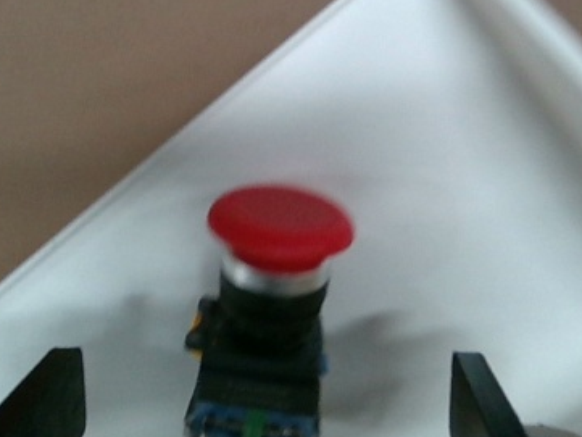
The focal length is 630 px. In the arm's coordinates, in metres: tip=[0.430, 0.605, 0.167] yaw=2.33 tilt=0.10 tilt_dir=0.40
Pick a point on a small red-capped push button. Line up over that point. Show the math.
Small red-capped push button: at (284, 231)
Spot straight below the gripper: (280, 326)
Offset right in the picture ≈ 0.001 m
Offset up in the picture ≈ 0.029 m
Picture right, in the arm's axes = (cos(yaw), sin(yaw)) = (cos(2.33), sin(2.33)) = (-0.688, 0.725)
Picture up, in the arm's axes = (-sin(yaw), cos(yaw)) = (-0.725, -0.688)
Move = offset right * picture right + offset up * picture up = 0.001 * (-0.688, 0.725) + 0.029 * (-0.725, -0.688) = (-0.022, -0.019) m
Goal = tip + move = (0.430, 0.605) + (-0.022, -0.019) = (0.408, 0.586) m
Distance to move = sqrt((-0.022)^2 + (-0.019)^2) = 0.029 m
Lined up to begin with (within 0.02 m)? 0.029 >= 0.02, so no
